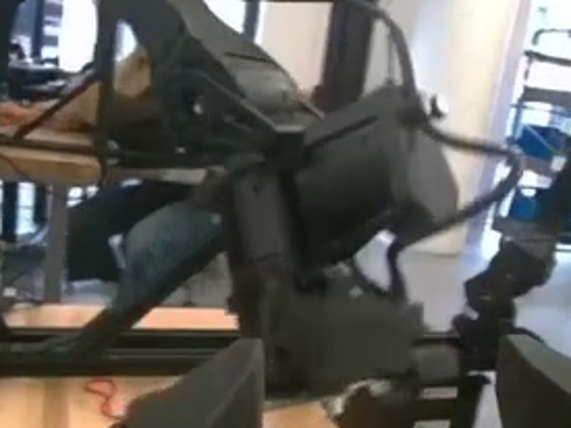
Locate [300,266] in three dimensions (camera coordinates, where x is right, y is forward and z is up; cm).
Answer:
(0.8, 36.1, -2.9)

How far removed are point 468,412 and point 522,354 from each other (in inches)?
28.79

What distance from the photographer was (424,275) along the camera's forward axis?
4.049 m

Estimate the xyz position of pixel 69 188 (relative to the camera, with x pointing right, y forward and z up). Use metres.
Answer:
(-0.595, 1.906, 0.069)

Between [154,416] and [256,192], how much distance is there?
298 millimetres

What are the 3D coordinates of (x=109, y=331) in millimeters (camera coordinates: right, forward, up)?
(-166, 642, -112)

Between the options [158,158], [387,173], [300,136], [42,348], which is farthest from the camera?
[158,158]

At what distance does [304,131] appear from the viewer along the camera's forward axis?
0.364m

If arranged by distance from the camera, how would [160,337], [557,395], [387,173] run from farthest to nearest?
[160,337] > [387,173] > [557,395]

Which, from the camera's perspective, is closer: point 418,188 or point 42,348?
point 418,188

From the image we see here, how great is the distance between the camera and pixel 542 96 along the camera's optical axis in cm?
477.8

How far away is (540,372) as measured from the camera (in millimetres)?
87

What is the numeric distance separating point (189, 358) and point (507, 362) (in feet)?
1.961

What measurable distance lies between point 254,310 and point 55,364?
1.156 ft

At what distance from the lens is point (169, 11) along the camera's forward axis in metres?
0.392

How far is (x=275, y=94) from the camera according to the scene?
0.381 metres

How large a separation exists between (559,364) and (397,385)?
28.4 centimetres

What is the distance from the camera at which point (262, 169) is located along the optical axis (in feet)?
1.224

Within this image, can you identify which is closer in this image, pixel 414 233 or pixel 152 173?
pixel 414 233

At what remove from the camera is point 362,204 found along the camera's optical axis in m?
0.340

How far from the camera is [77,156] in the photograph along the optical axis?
190.4 cm

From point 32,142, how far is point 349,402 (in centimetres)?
175.5
